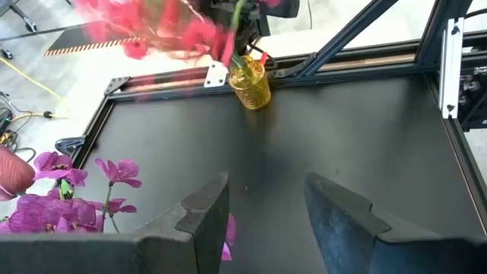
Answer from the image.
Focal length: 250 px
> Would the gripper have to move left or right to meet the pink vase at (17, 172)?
left
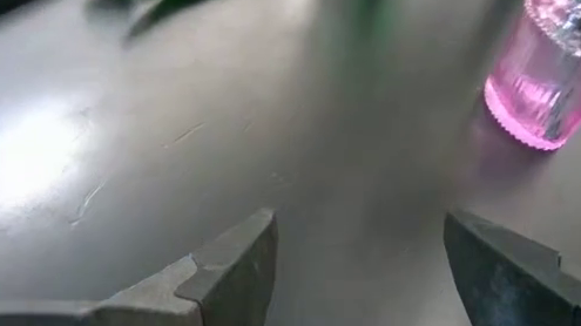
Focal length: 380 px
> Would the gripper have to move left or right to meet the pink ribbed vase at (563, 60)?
right
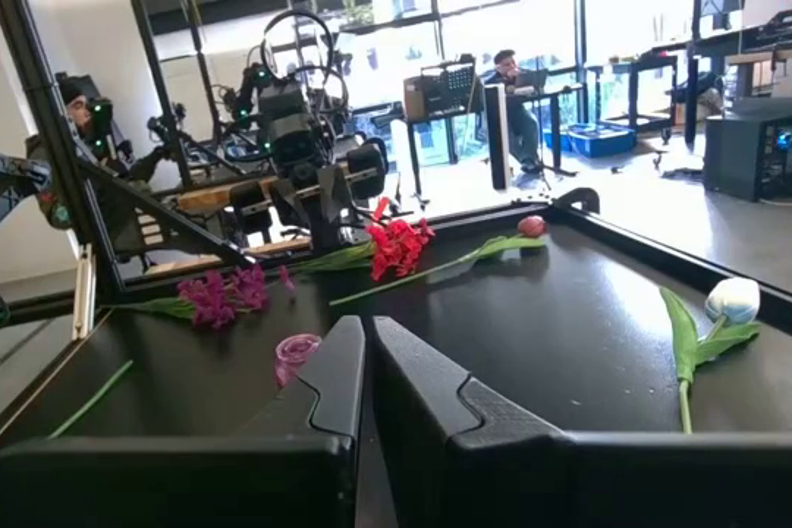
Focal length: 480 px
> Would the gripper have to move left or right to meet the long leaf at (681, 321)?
right
